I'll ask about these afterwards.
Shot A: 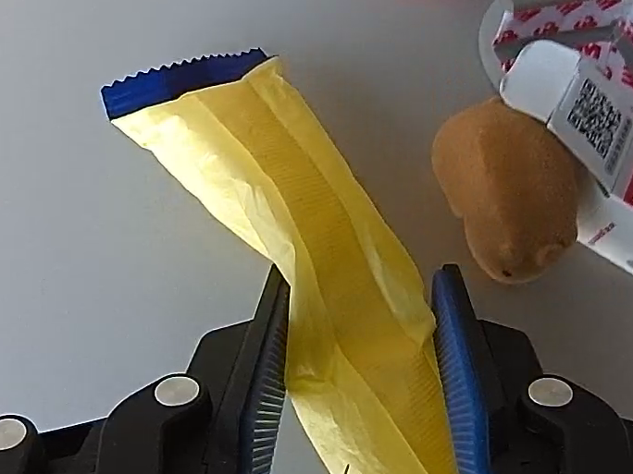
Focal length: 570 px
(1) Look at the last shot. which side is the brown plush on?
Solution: Right
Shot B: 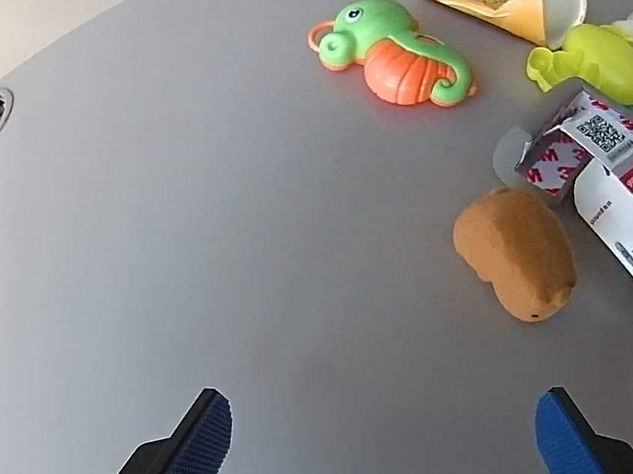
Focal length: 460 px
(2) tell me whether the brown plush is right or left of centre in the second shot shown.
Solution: Right
